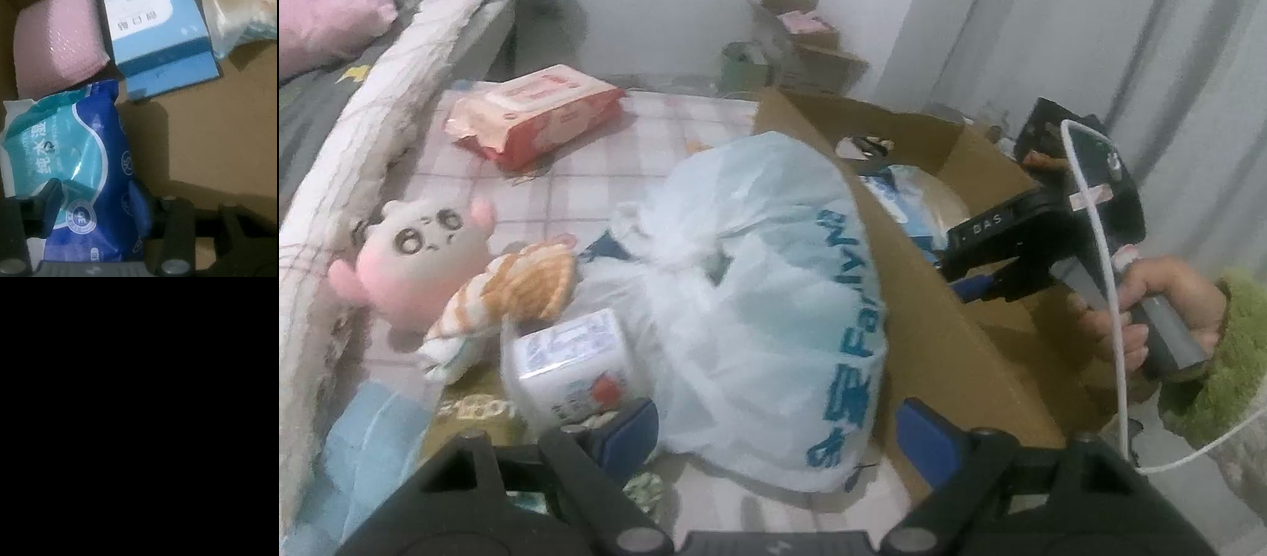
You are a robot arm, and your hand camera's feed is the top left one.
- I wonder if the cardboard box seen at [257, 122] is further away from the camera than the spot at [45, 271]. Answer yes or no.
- Yes
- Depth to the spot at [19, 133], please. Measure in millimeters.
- 144 mm
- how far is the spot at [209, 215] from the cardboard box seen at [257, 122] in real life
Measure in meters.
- 0.09 m
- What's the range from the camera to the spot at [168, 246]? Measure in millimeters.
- 67 mm
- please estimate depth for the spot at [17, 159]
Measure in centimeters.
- 14 cm
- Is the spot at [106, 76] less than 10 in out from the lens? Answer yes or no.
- Yes
